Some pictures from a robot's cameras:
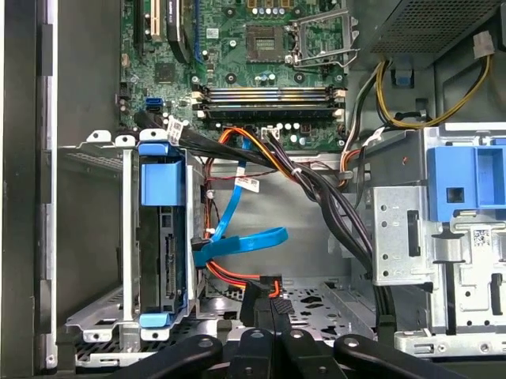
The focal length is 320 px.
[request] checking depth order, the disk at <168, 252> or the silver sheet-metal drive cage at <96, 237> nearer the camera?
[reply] disk
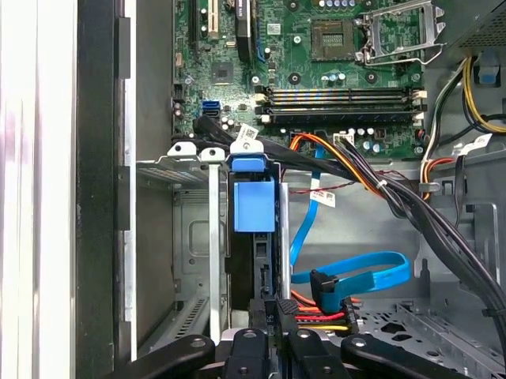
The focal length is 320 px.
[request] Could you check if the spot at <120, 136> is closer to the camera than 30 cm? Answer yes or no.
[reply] yes
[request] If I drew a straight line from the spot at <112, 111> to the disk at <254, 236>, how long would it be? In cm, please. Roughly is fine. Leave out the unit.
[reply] 9
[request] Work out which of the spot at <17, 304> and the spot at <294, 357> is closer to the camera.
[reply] spot at <294, 357>
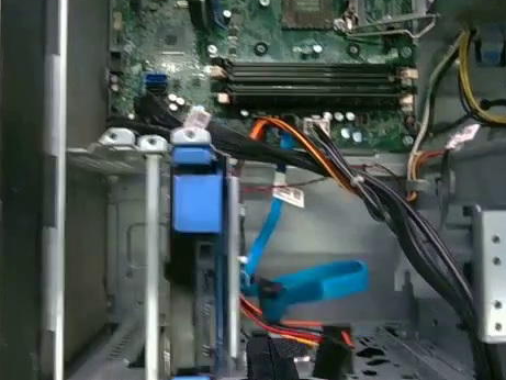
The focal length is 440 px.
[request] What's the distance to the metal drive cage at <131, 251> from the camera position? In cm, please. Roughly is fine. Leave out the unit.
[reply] 35
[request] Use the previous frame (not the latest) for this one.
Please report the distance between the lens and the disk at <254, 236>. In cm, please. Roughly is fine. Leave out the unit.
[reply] 17
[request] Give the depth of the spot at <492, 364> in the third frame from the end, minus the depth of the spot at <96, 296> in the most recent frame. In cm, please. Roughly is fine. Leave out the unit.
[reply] -13
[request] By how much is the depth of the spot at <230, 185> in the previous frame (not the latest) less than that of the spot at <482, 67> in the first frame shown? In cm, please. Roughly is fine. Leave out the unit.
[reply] 11
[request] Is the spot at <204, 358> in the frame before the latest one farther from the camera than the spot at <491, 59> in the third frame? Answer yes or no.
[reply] no
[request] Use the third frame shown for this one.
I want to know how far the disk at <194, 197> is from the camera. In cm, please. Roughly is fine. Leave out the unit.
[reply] 20
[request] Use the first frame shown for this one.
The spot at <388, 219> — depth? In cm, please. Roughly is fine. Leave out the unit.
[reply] 19
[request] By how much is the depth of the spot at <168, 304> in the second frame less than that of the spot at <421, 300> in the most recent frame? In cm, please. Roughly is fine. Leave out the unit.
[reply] 7
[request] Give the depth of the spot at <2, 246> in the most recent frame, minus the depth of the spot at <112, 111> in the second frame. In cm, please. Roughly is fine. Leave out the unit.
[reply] 3
